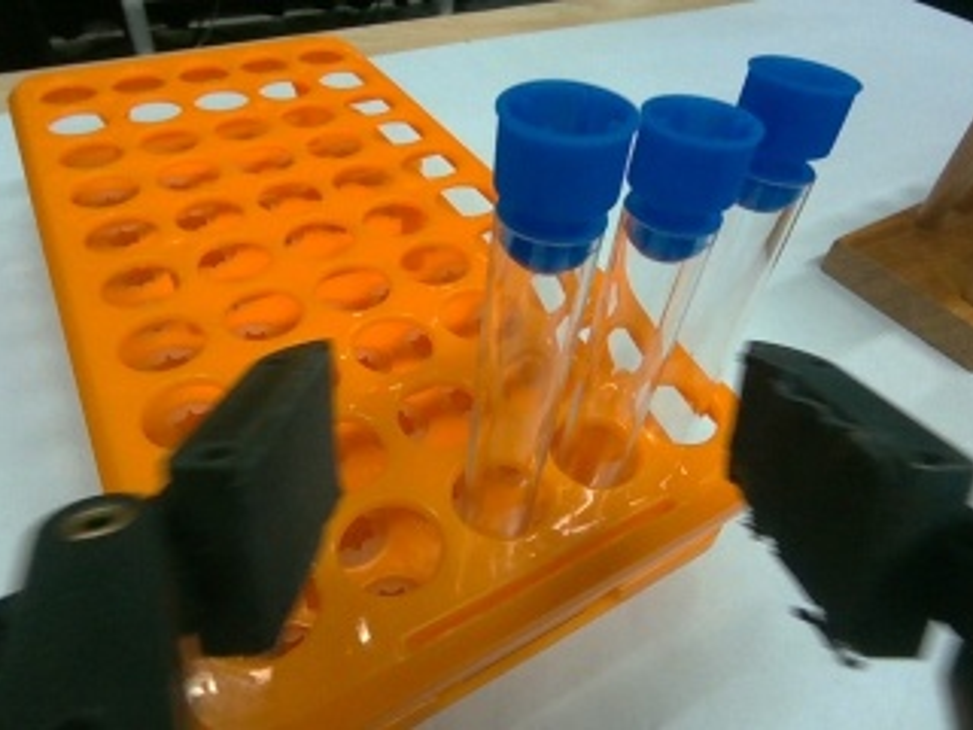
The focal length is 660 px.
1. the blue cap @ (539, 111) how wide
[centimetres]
1.5 centimetres.
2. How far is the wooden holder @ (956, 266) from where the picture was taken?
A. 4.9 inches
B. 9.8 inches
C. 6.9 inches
B
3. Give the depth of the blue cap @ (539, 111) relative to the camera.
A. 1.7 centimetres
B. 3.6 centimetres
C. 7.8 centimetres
C
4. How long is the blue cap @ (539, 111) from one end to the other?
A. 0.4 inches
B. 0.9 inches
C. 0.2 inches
B
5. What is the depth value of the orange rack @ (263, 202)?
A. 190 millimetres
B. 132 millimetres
A
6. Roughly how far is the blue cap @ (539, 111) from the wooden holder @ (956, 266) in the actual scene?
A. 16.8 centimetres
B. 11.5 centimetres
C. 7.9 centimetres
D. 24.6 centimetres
D
